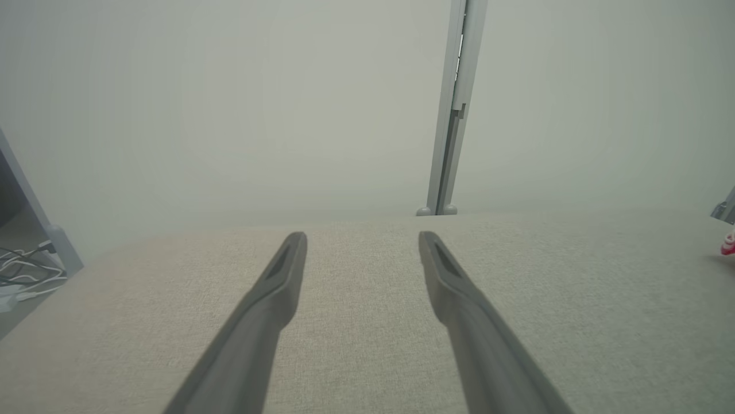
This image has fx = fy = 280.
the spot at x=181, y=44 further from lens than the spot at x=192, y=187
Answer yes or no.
no
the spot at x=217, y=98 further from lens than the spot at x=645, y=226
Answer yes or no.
yes
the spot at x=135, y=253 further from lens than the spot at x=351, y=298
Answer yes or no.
yes
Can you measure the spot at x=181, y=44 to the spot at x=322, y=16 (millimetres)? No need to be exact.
281
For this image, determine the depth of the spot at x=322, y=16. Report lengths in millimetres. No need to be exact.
537
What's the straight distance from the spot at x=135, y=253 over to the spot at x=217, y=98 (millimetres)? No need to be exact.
369
